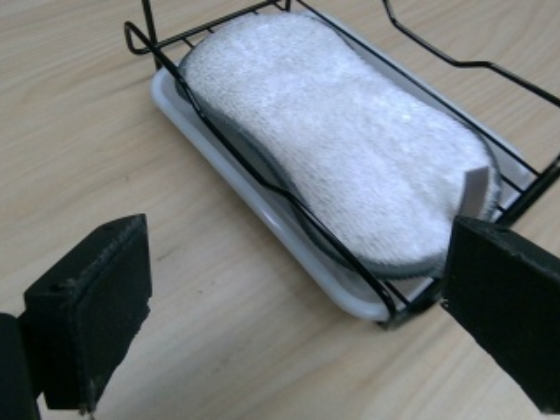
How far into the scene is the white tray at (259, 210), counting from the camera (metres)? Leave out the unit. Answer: 0.179
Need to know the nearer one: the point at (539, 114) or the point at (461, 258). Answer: point at (461, 258)
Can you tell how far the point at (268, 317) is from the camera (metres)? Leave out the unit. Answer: 0.177
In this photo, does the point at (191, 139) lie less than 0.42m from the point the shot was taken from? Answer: yes
